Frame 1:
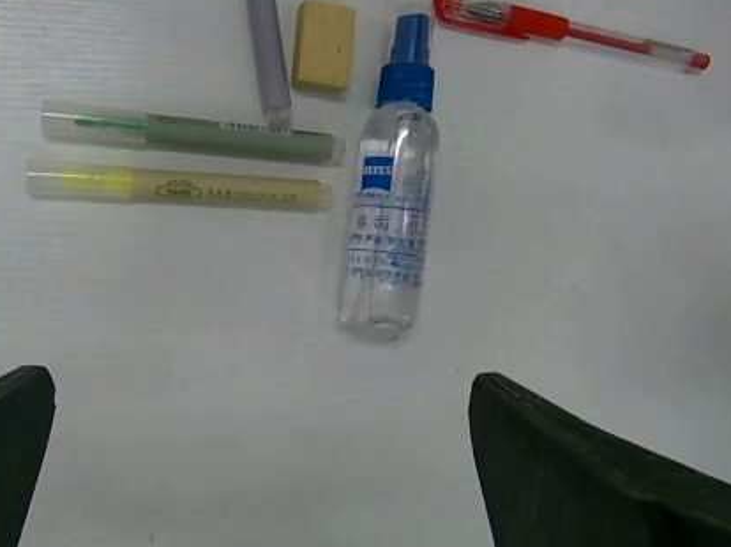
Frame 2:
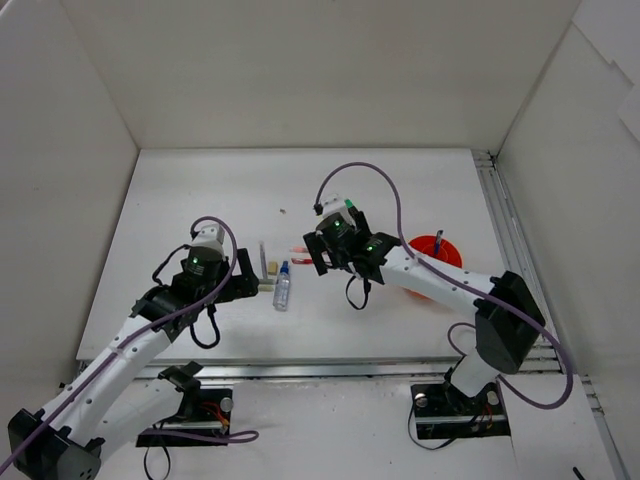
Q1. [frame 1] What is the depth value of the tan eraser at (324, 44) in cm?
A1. 27.4 centimeters

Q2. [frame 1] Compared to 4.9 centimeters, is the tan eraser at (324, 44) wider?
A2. no

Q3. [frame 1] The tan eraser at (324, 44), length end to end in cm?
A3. 3.6 centimeters

